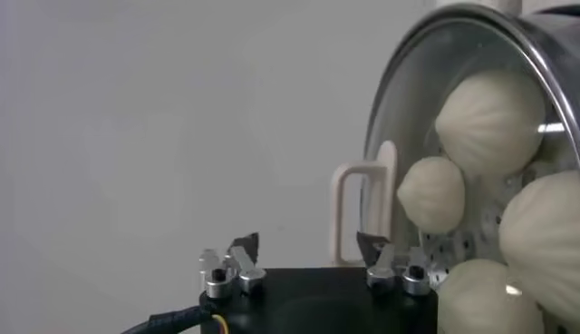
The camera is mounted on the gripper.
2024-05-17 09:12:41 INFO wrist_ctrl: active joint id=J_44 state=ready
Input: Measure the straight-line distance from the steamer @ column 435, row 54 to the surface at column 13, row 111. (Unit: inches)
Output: About 25.0 inches
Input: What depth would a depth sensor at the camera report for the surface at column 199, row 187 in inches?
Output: About 20.7 inches
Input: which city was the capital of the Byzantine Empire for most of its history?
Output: Constantinople was its capital for most of its history.
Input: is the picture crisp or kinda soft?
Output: It's a bit soft and low-res, with fine detail slightly blurred.
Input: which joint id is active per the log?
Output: J_44
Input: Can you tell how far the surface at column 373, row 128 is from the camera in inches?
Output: About 13.6 inches
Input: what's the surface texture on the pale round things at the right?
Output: They're mostly smooth, with pleat-like ridges visible on some of them.
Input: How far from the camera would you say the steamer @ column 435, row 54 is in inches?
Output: About 9.8 inches
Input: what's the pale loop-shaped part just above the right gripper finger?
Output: A lid handle
